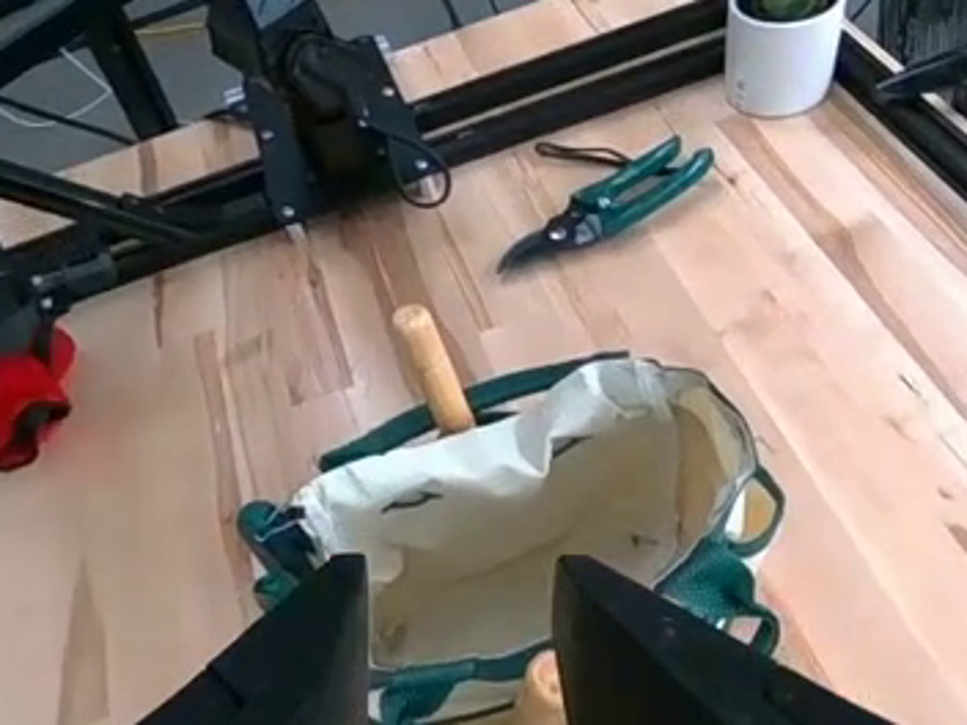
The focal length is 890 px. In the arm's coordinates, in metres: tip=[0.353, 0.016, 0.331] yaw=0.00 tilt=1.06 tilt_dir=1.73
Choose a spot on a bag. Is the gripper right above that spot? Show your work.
Bag: pixel (613, 476)
Spot straight below the gripper: below the picture
Error right in the picture ≈ 0.024 m
Error up in the picture ≈ 0.181 m
Picture right, in the arm's axes = (cos(yaw), sin(yaw)) = (cos(0.00), sin(0.00)) = (1.000, 0.000)
Picture up, in the arm's axes = (-sin(yaw), cos(yaw)) = (0.000, 1.000)
Move = error right × picture right + error up × picture up = 0.024 × (1.000, 0.000) + 0.181 × (0.000, 1.000) = (0.024, 0.181) m
New position = tip + move = (0.353, 0.016) + (0.024, 0.181) = (0.377, 0.197) m
Distance to move = √(0.024² + 0.181²) = 0.183 m
Lined up (within 0.02 m)? 0.183 ≥ 0.02, so no
